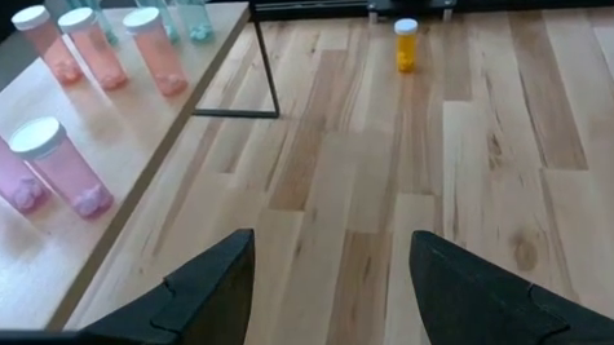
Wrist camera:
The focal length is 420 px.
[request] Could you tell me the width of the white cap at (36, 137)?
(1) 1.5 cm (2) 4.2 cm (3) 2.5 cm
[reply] (3) 2.5 cm
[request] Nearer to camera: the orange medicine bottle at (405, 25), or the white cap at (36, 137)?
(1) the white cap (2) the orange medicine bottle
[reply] (1) the white cap
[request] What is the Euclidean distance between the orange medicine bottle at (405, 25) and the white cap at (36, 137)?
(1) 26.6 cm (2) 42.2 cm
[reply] (2) 42.2 cm
